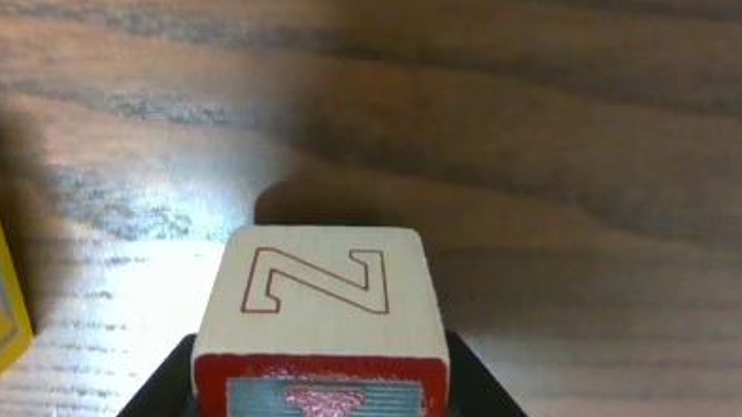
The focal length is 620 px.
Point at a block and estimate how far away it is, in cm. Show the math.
Pixel: (321, 355)
Endpoints: (193, 362), (448, 362)
Apparent size = 448 - 193 = 255 px
Actual size: about 2.9 cm
Distance from the camera = focal length * actual size / apparent size = 620 * 2.9 / 255 = 7.1 cm
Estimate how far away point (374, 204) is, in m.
0.101
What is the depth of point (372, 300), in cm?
7.8
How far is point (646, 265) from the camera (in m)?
0.098
